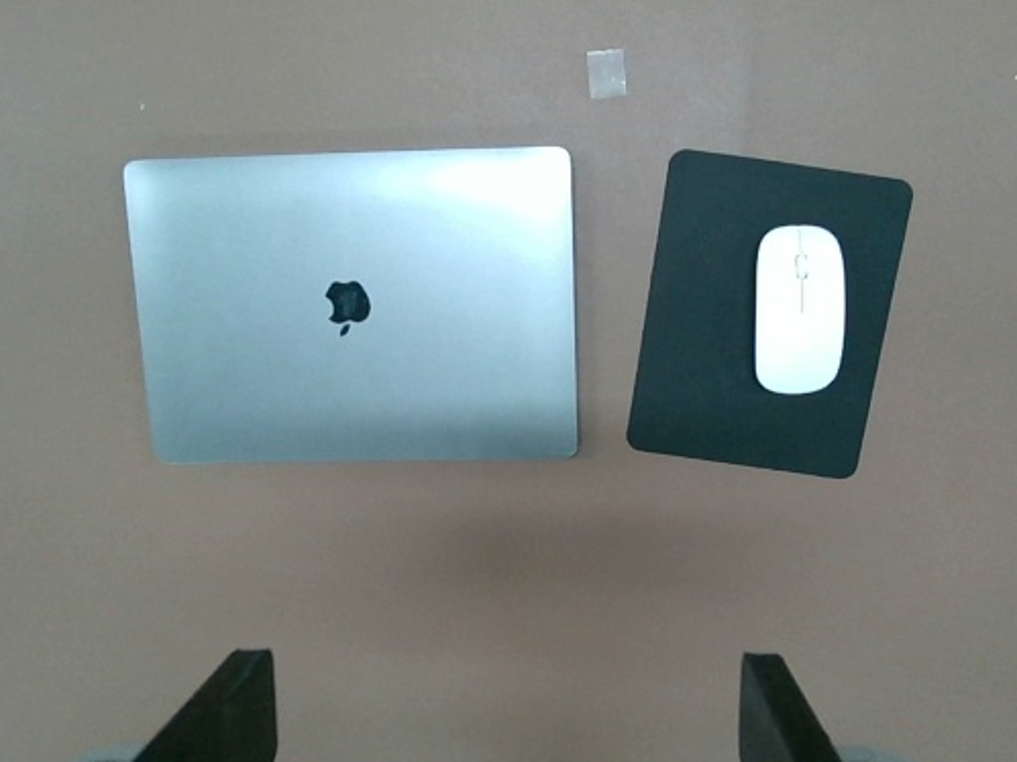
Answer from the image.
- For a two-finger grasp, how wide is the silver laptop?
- 209 millimetres
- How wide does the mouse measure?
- 59 millimetres
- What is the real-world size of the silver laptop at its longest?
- 301 millimetres
